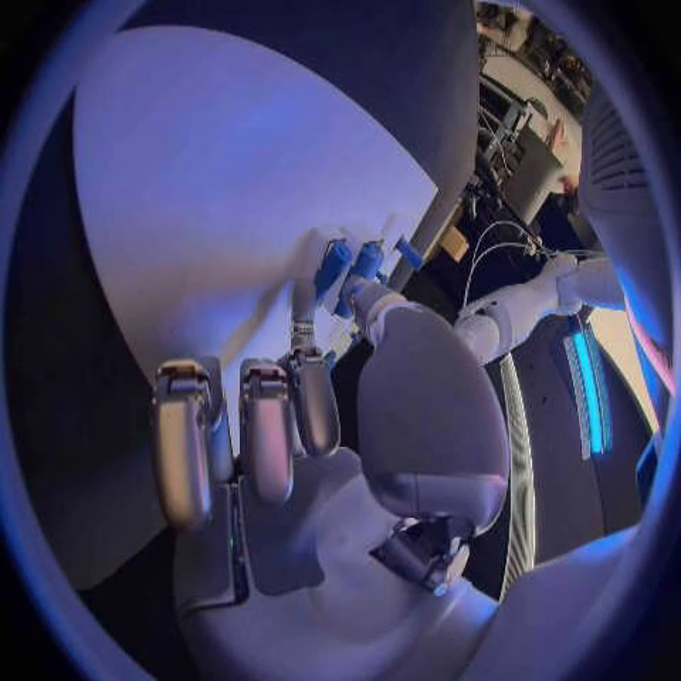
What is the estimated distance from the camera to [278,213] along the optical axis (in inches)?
3.37

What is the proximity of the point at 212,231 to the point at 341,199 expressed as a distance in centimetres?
8.3

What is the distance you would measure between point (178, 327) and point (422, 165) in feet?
0.803

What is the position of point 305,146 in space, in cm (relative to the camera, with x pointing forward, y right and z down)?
(7.0, -1.4, -7.1)

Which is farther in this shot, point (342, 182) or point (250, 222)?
point (342, 182)

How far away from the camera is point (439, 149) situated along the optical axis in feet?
0.554

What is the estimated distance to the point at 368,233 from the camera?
0.563 ft

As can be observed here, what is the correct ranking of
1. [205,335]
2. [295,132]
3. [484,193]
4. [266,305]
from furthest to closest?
[484,193] > [266,305] > [205,335] > [295,132]

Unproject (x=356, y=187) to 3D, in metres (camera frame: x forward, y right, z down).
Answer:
(0.116, 0.015, -0.085)

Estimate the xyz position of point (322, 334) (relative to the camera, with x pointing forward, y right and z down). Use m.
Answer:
(0.258, -0.017, -0.006)

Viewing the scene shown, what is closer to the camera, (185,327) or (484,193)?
(185,327)

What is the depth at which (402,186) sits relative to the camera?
0.529 feet

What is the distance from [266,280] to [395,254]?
0.237m

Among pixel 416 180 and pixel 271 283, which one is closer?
pixel 271 283

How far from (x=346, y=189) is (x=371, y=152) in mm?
27

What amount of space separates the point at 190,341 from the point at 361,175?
134mm

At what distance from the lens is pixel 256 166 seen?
6.1 centimetres

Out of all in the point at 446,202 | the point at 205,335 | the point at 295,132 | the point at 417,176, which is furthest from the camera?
the point at 446,202

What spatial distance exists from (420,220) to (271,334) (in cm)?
29.1

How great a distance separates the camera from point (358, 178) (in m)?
0.110

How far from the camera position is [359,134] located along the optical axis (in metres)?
0.085

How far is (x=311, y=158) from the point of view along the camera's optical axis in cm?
7.7

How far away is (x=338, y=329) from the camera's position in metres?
0.306
